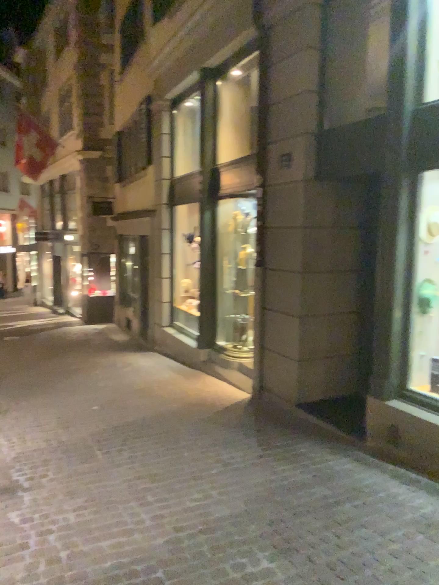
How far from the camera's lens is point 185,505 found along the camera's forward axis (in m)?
3.24

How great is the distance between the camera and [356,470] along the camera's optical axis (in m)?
3.72

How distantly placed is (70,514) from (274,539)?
1325mm

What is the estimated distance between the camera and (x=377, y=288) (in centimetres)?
410

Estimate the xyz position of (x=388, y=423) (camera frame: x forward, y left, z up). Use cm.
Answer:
(405, -142, -114)

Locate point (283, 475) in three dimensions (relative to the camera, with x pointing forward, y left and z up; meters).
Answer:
(3.68, -0.49, -1.43)

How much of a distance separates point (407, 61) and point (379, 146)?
0.68 metres

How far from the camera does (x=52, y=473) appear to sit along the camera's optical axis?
12.6 feet

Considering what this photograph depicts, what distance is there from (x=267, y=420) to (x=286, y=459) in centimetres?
96

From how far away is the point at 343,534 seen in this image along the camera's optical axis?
2.84 m

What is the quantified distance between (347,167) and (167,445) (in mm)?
3082

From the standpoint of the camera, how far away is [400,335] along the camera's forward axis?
403 cm

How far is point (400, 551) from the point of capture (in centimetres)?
267

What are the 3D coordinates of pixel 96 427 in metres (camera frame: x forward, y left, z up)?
(4.89, 1.23, -1.42)

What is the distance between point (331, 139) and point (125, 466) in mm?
3583

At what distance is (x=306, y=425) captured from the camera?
4758mm

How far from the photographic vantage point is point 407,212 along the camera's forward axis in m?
3.89

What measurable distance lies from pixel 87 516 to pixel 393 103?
385 cm
